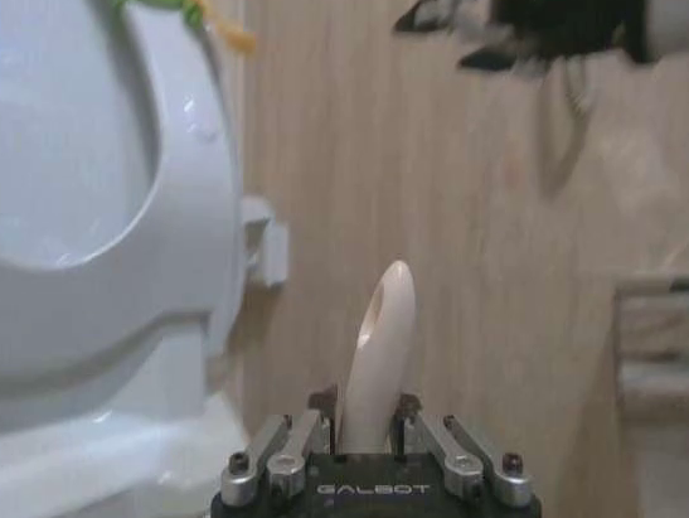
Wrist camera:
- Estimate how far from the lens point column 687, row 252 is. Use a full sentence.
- In camera coordinates, point column 687, row 252 has a depth of 46.7 cm.
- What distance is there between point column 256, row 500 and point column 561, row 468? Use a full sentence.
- Point column 561, row 468 lies at a distance from point column 256, row 500 of about 54.8 cm.
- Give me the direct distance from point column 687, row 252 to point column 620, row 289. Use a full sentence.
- The vector from point column 687, row 252 to point column 620, row 289 has a length of 7.2 cm.
